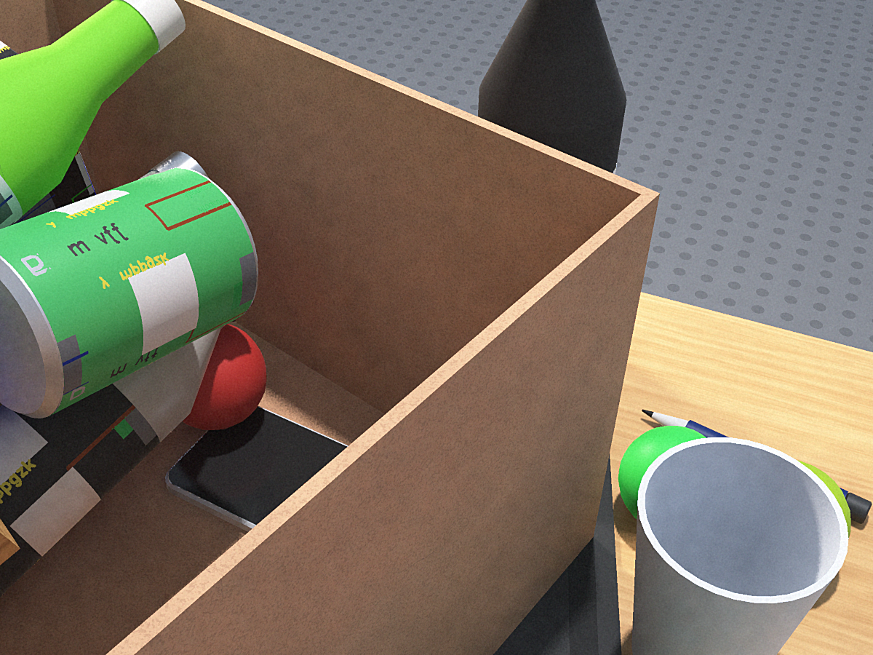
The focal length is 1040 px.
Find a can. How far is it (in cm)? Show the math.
Pixel: (117, 286)
Endpoints: (83, 199), (143, 367)
Span in pixels = √((143 − 83)² + (367 − 199)²) = 178 px
Physical span ≈ 7.2 cm
Distance = focal length × physical span / span in pixels = 1040 × 7.2 / 178 = 42.1 cm
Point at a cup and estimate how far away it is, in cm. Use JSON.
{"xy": [731, 544], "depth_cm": 49.6}
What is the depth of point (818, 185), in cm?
202.4
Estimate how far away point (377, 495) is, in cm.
32.4
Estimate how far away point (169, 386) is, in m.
0.500
